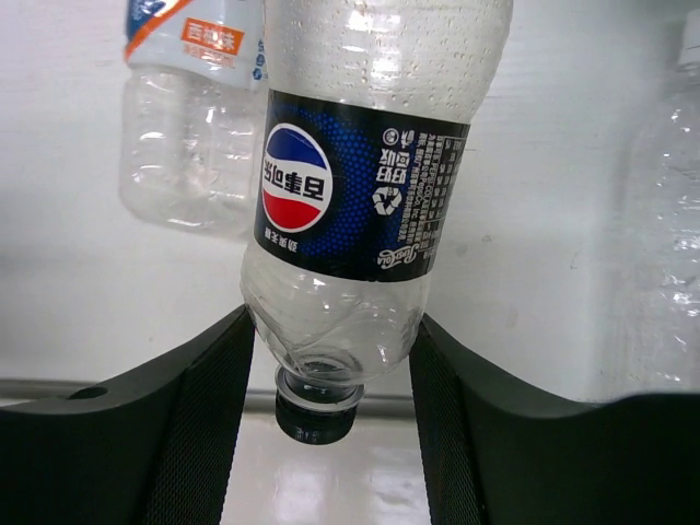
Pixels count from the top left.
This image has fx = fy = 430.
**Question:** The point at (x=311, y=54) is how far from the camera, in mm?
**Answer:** Its depth is about 91 mm.

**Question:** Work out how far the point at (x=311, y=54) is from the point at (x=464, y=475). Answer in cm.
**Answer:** ~8.9 cm

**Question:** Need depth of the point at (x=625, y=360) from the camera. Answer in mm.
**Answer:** Depth: 254 mm.

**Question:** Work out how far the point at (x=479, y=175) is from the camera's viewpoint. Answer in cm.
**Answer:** It's 23.2 cm away.

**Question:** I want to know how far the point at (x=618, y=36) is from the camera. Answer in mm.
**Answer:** Its depth is about 203 mm.

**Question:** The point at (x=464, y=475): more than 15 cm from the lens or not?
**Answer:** no

